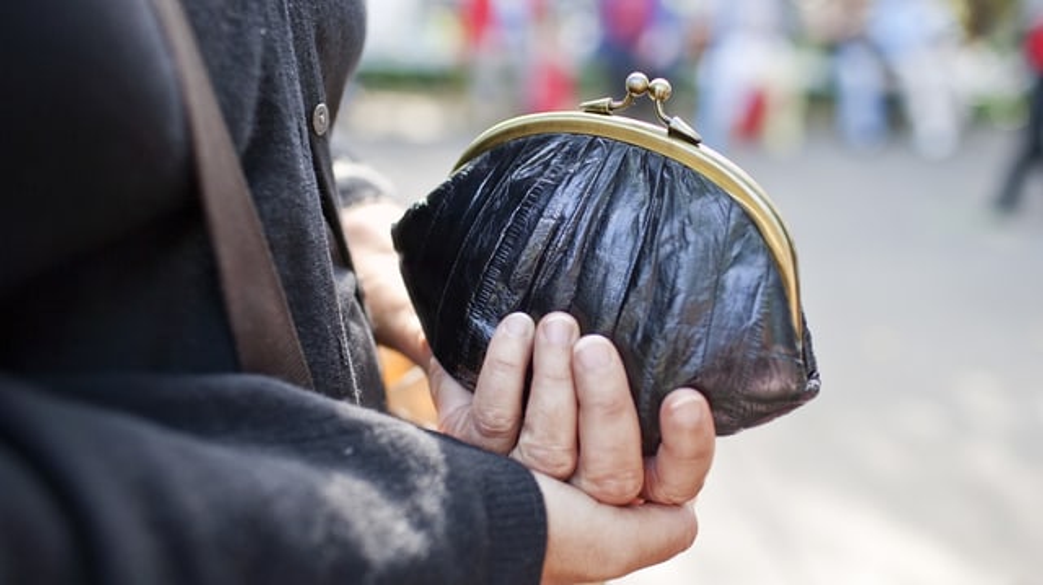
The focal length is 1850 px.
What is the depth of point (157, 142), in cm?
51.4
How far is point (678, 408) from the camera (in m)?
0.604
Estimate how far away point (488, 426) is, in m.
0.628
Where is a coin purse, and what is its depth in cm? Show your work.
Pixel: (618, 256)
Edge pixels: (432, 191), (807, 328)
Apparent size = sqrt((807 - 432)^2 + (328 - 191)^2) = 399 px
Actual size ≈ 13.5 cm
Distance from the camera = focal length * actual size / apparent size = 1850 * 13.5 / 399 = 62.6 cm
